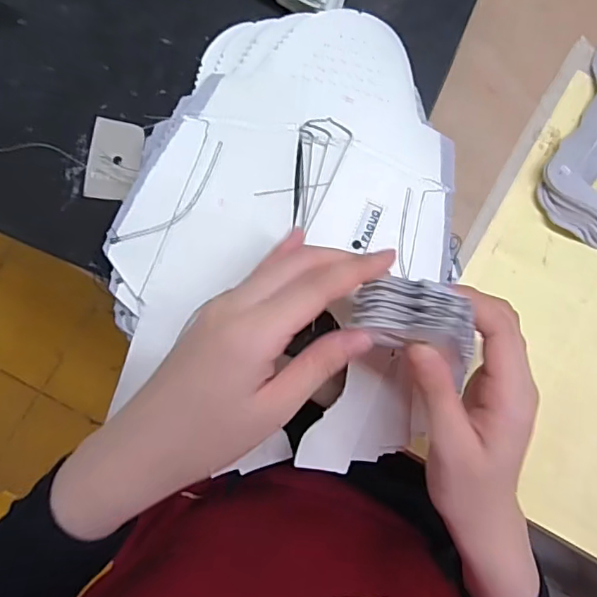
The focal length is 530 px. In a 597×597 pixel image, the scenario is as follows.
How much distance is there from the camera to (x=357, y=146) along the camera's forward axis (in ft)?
1.078

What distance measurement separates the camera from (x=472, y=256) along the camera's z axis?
37.6cm

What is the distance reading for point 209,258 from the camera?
0.334 meters

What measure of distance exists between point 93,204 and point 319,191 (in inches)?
5.89

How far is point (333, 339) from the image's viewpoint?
0.257 m

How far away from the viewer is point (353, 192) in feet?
1.082

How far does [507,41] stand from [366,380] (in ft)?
0.901

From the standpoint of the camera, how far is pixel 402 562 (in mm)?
335

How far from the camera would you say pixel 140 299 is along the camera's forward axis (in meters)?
0.333

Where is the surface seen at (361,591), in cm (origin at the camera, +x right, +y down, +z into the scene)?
(3.7, 15.9, 29.7)

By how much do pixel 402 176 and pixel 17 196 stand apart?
246mm

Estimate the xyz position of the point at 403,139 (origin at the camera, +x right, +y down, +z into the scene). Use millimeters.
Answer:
(68, -102, 327)

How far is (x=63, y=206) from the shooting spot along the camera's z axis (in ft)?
1.211

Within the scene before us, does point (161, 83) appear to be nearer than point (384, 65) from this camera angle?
No

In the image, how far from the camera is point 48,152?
0.364 meters

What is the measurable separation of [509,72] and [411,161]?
129mm

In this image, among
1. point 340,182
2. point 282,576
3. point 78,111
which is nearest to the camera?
point 282,576

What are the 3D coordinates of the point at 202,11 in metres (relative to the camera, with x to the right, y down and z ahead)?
(-0.063, -0.195, 0.362)

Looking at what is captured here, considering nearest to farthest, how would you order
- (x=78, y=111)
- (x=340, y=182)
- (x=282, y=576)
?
(x=282, y=576) < (x=340, y=182) < (x=78, y=111)

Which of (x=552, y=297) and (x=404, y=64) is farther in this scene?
(x=552, y=297)

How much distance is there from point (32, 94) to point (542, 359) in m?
0.394

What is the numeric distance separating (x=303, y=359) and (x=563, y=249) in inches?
9.29

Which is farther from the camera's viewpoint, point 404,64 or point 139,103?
point 139,103
